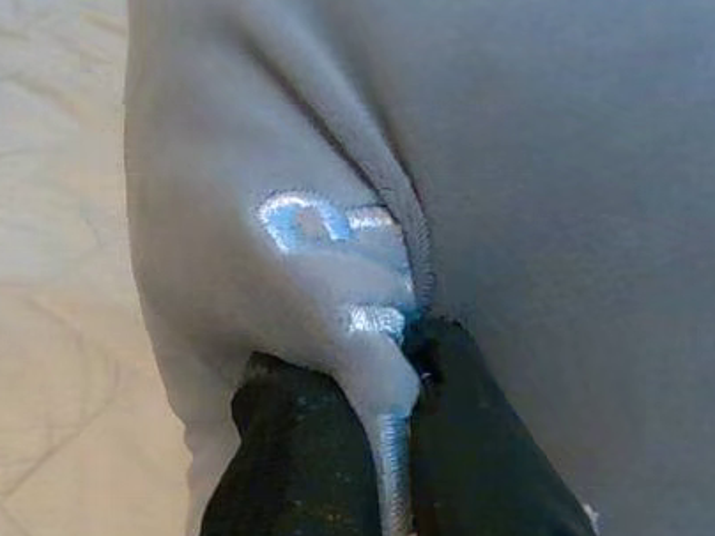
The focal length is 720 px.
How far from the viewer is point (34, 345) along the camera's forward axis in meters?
0.349

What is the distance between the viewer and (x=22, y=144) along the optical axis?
0.490 metres

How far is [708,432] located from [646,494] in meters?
0.011

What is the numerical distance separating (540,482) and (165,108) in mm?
78

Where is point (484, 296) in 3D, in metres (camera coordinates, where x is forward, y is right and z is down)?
(0.102, 0.017, 0.004)

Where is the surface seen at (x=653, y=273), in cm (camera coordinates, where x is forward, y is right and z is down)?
(10.1, 4.0, 0.1)

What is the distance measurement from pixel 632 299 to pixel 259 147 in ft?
0.179

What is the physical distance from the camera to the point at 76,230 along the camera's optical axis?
16.67 inches

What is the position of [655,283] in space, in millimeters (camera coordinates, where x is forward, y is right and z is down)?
(101, 40, 2)

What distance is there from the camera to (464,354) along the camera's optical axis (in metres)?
0.083

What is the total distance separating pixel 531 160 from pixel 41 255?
0.362 metres

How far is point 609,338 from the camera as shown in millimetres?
100

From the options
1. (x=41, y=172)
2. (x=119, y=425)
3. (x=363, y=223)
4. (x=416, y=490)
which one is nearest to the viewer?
(x=416, y=490)

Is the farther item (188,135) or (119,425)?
(119,425)

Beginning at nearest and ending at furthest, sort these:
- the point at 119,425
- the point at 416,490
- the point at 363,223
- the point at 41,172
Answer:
1. the point at 416,490
2. the point at 363,223
3. the point at 119,425
4. the point at 41,172

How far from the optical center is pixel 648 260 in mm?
102

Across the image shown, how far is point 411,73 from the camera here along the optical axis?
0.337 feet

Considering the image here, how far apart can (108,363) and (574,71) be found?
0.967ft

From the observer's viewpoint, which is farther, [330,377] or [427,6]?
[427,6]

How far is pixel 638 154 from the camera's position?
10.3cm

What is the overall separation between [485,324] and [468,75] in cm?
3.5

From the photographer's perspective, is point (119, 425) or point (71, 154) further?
point (71, 154)

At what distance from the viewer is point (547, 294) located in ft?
0.334
